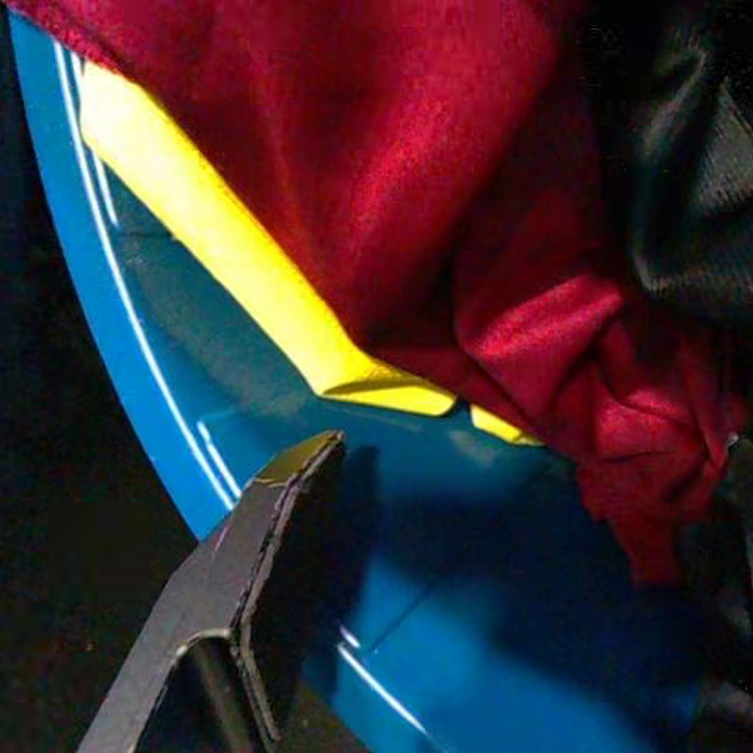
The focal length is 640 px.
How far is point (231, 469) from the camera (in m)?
0.11
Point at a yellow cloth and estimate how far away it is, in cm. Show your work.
Position in the image: (127, 129)
Edges: (82, 96), (399, 409)
Size in pixels = √((399 − 82)² + (409 − 96)²) = 445 px
Physical size ≈ 8.0 cm
Depth = focal length × physical size / size in pixels = 640 × 8.0 / 445 = 11.5 cm
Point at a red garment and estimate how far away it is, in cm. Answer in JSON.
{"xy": [407, 141], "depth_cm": 8.2}
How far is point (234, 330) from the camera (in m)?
0.12
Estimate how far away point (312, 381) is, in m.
0.12
